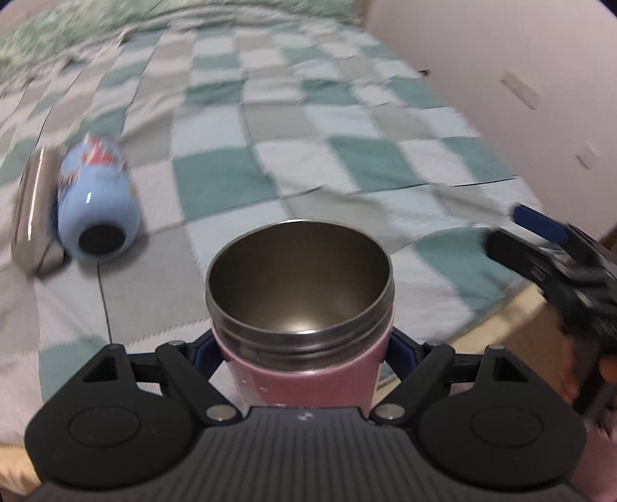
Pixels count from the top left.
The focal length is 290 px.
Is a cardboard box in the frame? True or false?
False
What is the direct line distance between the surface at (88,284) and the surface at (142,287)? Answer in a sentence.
Going straight from the surface at (88,284) to the surface at (142,287) covers 6.2 cm.
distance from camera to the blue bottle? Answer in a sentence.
The distance from the camera to the blue bottle is 17.9 cm.
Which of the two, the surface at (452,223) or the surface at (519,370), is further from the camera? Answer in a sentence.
In terms of distance to the camera, between the surface at (452,223) and the surface at (519,370) the larger belongs to the surface at (452,223).
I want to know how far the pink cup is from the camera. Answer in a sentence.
The z-distance from the camera to the pink cup is 9.5 cm.
